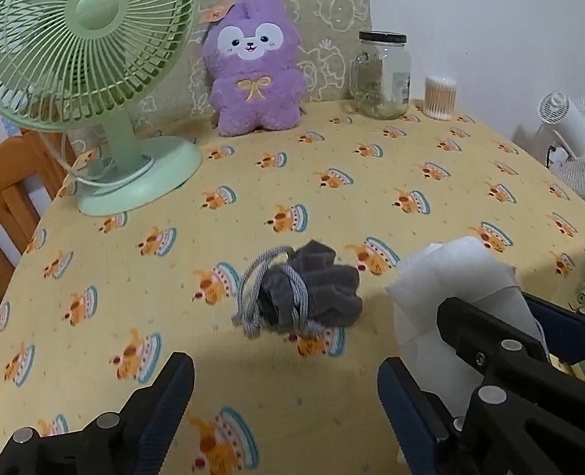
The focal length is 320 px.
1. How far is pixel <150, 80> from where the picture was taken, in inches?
10.1 in
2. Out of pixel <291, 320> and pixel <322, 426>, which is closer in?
pixel <322, 426>
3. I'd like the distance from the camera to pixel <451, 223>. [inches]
10.2 in
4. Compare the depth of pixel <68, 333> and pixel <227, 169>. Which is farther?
pixel <227, 169>
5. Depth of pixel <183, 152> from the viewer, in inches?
14.5 in
